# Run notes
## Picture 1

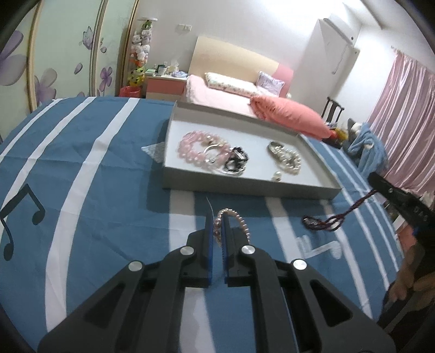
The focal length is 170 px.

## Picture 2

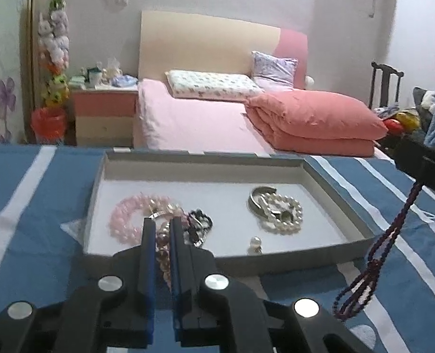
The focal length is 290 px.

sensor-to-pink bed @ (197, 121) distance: 153.1 cm.
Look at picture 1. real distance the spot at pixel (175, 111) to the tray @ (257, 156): 18.5 cm.
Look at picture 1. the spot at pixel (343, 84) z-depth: 207.4 cm.
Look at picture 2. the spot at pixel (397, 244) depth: 36.1 cm.
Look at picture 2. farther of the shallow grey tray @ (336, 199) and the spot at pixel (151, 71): The spot at pixel (151, 71).
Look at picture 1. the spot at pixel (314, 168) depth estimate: 33.9 cm.
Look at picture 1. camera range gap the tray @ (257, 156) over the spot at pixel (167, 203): 12.7 cm.
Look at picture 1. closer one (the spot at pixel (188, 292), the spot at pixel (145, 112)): The spot at pixel (188, 292).
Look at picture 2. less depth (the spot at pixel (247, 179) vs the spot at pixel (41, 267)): The spot at pixel (41, 267).
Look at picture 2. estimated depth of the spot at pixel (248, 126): 158.5 cm.
